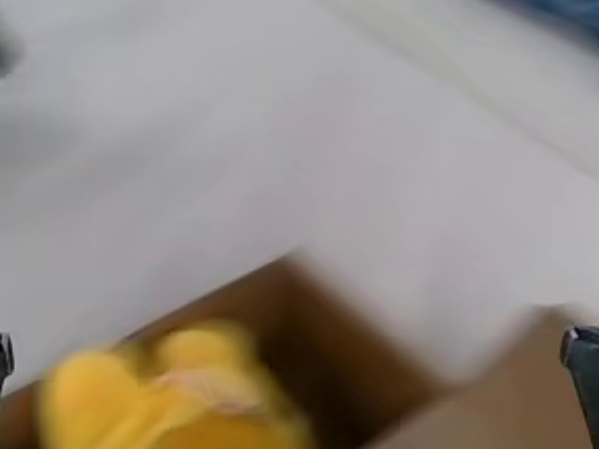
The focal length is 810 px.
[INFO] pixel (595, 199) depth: 0.46 metres.
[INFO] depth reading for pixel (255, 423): 0.24 metres.
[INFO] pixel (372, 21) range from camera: 0.63 metres.
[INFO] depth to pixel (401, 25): 0.62 metres.
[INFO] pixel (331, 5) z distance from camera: 0.65 metres.
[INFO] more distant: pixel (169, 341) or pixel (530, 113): Pixel (530, 113).
